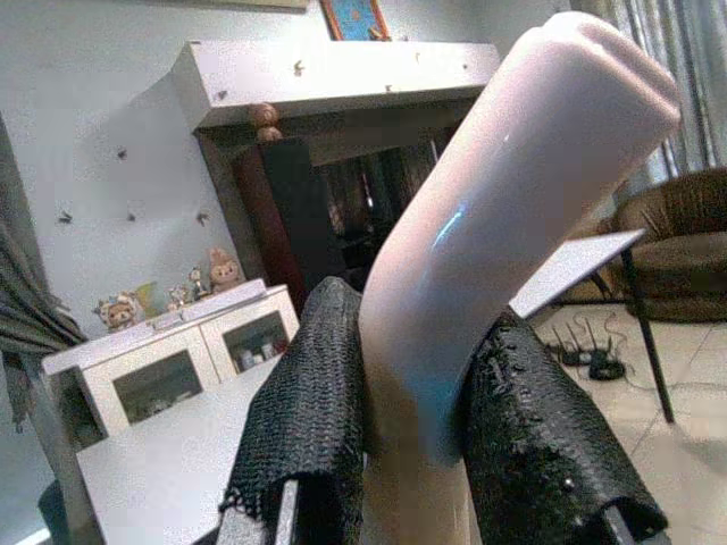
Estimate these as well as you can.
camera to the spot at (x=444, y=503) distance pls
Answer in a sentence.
The camera is separated from the spot at (x=444, y=503) by 8.1 cm.
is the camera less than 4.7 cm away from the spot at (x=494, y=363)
no
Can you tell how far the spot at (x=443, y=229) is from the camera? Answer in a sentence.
The distance from the camera to the spot at (x=443, y=229) is 6.9 cm.
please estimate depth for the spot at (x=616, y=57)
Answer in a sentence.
Seen from the camera, the spot at (x=616, y=57) lies at a depth of 6.3 cm.
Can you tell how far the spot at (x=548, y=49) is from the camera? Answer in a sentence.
From the lens, the spot at (x=548, y=49) is about 6.4 cm away.
